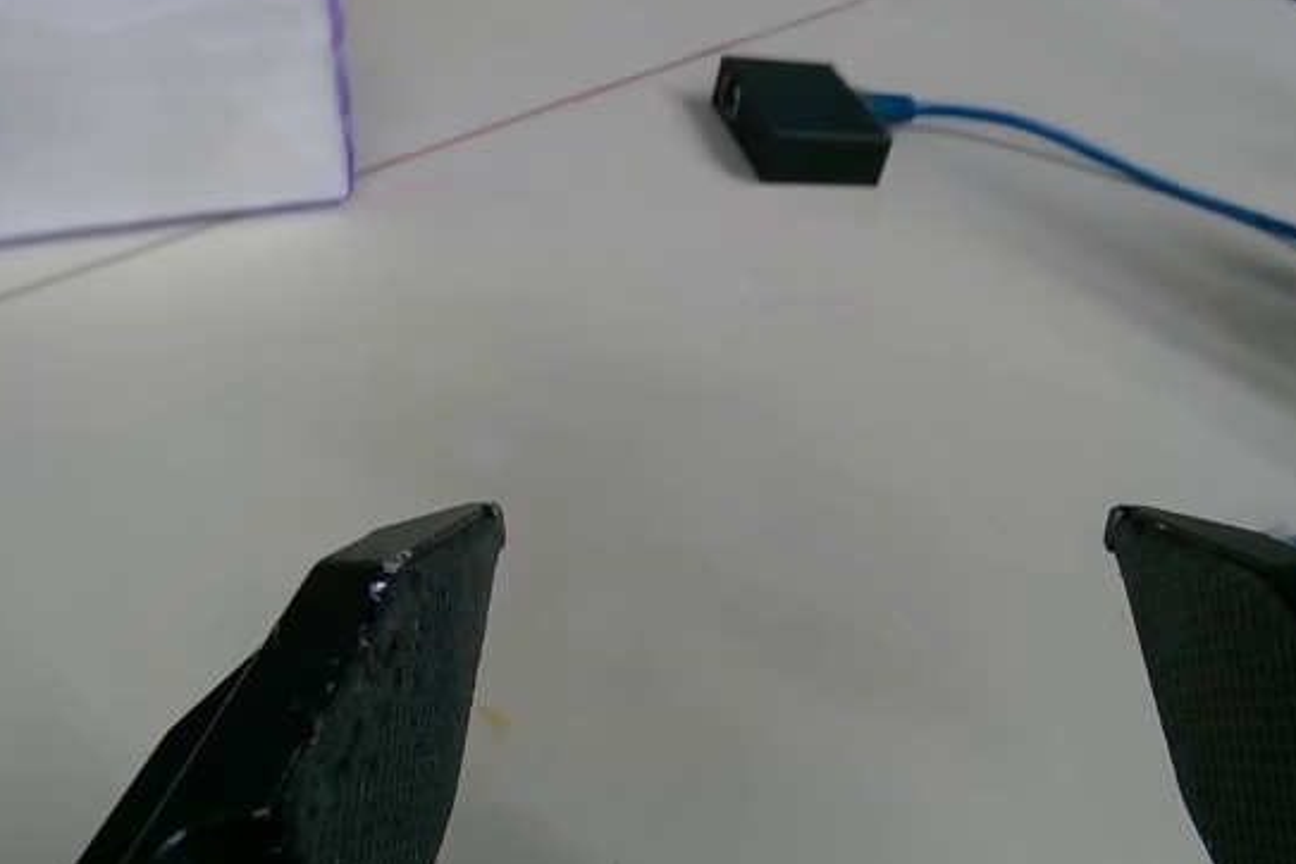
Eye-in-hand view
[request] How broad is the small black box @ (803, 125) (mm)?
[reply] 55
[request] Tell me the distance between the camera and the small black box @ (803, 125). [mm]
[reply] 303
